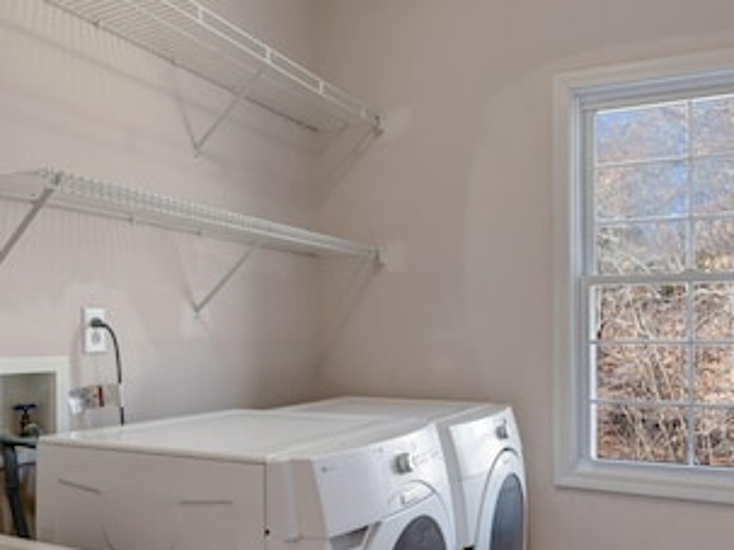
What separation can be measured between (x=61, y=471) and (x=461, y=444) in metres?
0.99

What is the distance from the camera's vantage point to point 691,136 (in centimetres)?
241

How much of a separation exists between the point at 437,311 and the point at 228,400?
0.82m

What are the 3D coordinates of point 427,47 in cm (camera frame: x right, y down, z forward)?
(23, -83, 278)

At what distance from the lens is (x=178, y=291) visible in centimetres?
222

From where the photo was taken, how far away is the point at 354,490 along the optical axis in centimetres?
131

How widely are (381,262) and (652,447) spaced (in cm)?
118

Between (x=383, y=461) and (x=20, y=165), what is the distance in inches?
43.9

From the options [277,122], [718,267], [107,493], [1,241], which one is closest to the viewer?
[107,493]

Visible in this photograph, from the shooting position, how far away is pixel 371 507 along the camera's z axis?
1.34 meters

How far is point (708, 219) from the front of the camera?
2348 mm

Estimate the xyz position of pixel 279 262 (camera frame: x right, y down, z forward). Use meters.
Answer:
(-0.32, -0.03, 2.72)

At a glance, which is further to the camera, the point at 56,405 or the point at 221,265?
the point at 221,265

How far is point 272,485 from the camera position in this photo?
1.24 metres

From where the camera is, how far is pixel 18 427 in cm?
173

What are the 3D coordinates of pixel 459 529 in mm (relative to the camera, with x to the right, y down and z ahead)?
(242, 669, 1804)

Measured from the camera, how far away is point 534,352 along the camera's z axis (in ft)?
8.04

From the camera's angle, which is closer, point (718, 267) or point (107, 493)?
point (107, 493)

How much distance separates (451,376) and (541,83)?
3.49 feet

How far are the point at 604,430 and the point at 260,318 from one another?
50.4 inches

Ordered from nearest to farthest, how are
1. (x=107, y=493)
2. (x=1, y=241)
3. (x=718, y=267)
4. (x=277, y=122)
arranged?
(x=107, y=493) < (x=1, y=241) < (x=718, y=267) < (x=277, y=122)

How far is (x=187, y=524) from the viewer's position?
4.32ft
